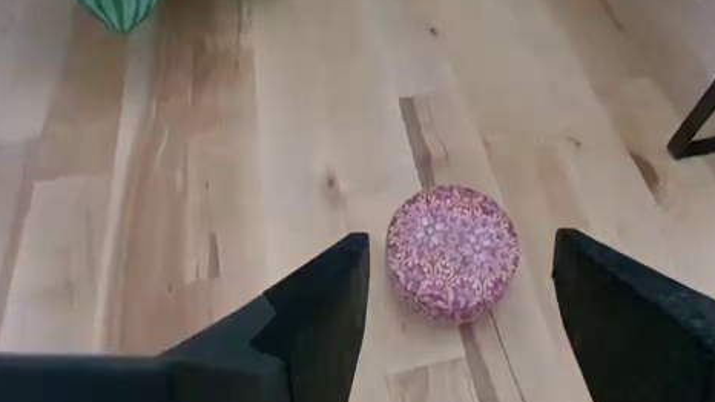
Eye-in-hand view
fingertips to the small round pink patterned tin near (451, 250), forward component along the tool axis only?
About 10.3 cm.

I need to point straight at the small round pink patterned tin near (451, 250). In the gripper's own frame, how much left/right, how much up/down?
Right 0.6 cm, then down 6.1 cm.

